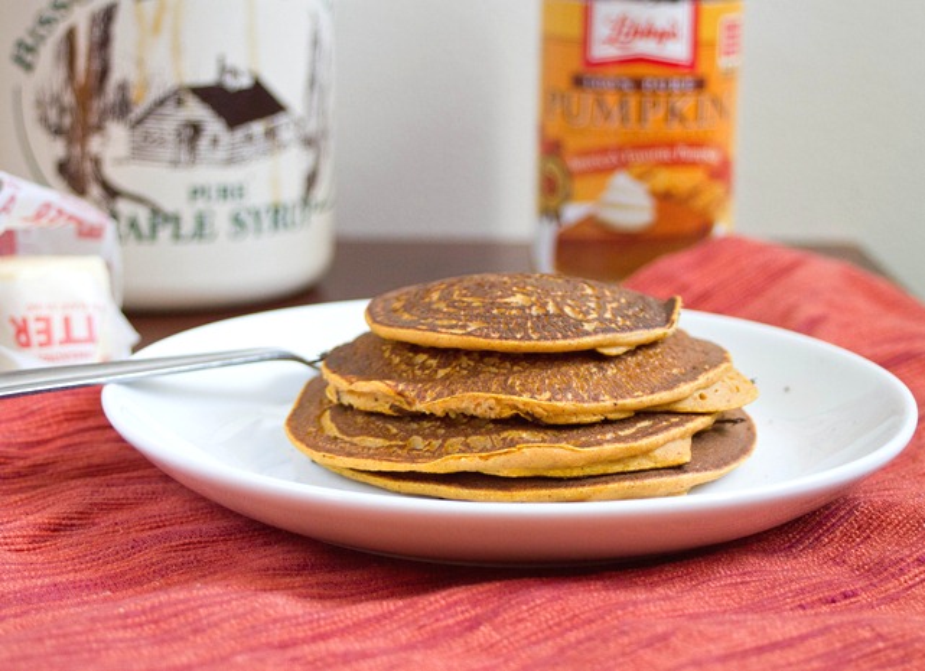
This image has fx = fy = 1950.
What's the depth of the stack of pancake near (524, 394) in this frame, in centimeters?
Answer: 53.6
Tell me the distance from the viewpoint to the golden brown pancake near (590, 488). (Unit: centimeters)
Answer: 52.0
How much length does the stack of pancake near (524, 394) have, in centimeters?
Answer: 12.7
